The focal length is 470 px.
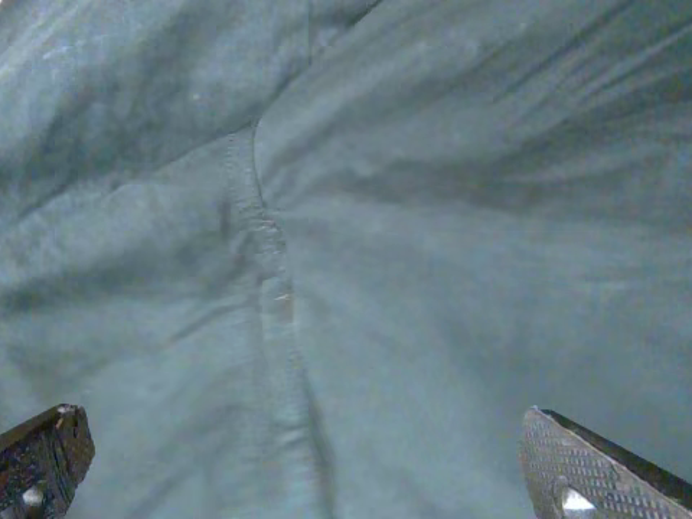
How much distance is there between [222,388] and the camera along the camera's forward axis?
9.56 inches

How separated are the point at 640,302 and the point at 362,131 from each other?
0.499 ft

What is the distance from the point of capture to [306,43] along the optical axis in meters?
0.251

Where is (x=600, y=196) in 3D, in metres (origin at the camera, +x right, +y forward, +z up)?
(0.119, 0.230, 0.030)

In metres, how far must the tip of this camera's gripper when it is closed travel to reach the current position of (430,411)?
0.152

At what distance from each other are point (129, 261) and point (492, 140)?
20.0 centimetres

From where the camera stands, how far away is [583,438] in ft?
0.264

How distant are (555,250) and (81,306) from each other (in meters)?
0.255

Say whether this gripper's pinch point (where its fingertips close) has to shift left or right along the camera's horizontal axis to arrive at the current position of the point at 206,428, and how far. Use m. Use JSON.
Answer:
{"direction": "left", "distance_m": 0.065}

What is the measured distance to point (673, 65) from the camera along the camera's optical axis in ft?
0.724

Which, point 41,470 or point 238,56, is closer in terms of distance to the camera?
point 41,470

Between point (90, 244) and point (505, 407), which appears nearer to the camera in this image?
point (505, 407)

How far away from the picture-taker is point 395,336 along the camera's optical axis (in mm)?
239

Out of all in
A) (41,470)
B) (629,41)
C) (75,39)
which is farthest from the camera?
(75,39)

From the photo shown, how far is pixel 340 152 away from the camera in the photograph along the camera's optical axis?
0.243 metres

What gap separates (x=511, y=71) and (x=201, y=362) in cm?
21.6

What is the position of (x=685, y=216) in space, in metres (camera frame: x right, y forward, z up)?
(0.151, 0.222, 0.019)

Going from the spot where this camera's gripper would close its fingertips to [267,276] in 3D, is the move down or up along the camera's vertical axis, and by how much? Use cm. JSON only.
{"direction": "up", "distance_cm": 2.6}

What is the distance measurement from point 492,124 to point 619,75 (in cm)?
5.8

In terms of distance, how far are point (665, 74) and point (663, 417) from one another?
0.151 m

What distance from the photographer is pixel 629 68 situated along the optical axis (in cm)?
22.2

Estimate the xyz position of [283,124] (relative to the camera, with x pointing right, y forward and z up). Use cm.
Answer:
(-3.4, 24.8, 7.2)

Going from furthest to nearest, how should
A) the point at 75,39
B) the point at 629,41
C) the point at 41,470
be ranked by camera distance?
1. the point at 75,39
2. the point at 629,41
3. the point at 41,470

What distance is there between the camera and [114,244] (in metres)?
0.248

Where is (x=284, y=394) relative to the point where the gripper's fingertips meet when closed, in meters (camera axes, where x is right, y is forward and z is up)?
(-0.023, 0.144, -0.035)

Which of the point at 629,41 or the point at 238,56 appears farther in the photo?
the point at 238,56

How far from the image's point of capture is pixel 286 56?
25.1 cm
